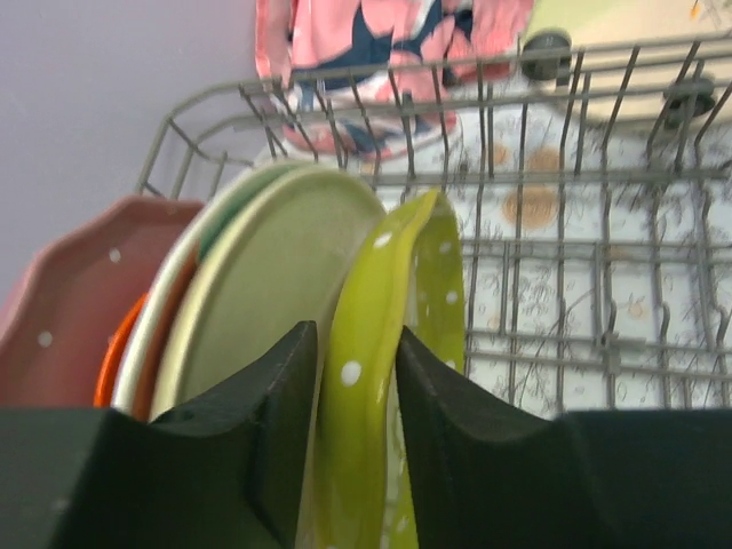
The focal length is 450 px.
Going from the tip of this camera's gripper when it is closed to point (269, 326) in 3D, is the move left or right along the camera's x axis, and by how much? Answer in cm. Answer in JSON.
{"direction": "left", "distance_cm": 3.0}

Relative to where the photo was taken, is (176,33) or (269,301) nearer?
(269,301)

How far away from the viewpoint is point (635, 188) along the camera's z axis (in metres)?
0.319

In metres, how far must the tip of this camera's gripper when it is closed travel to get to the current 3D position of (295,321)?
0.036

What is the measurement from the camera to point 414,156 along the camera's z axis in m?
0.379

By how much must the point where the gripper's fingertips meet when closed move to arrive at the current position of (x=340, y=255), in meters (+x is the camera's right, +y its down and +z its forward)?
(-0.006, -0.029, 0.061)

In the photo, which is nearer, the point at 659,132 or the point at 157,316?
the point at 157,316

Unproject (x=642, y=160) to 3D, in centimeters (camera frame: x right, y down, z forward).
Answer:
(21.0, -8.7, 32.6)

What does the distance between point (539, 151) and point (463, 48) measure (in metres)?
0.110

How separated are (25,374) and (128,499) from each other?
0.605 ft

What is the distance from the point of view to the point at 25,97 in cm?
27.3

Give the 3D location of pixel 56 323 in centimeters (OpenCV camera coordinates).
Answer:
(-13.2, 1.9, 19.5)

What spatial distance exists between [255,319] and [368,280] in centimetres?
4.7

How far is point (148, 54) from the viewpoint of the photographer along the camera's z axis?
1.056 feet

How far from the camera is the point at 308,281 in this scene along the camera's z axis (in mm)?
187

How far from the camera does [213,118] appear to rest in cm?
37.9

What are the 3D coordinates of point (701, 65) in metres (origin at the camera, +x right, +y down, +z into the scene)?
(0.197, -0.122, 0.254)

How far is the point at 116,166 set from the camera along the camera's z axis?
0.335 m

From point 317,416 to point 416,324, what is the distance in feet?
0.426

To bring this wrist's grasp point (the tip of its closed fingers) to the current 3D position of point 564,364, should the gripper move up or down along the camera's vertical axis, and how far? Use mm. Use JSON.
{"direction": "down", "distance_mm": 36}

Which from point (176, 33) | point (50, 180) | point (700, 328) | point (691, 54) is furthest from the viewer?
point (176, 33)

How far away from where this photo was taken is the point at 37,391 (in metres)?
0.182

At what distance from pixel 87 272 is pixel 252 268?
4.21 inches

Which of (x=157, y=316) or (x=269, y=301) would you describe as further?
(x=269, y=301)

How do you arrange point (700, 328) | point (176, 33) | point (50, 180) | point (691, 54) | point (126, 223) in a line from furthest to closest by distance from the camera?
point (176, 33), point (50, 180), point (700, 328), point (691, 54), point (126, 223)

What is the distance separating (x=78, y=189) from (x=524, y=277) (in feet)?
1.067

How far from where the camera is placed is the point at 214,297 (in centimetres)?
13.4
